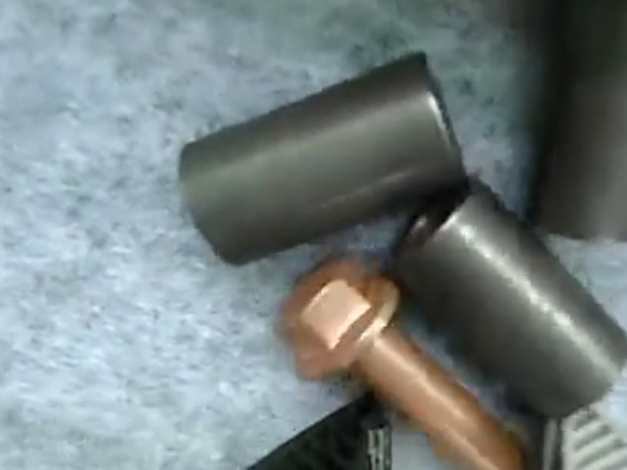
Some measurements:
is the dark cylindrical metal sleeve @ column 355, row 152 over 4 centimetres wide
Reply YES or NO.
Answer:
NO.
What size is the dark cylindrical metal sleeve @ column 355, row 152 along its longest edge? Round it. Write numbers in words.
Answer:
Four centimetres.
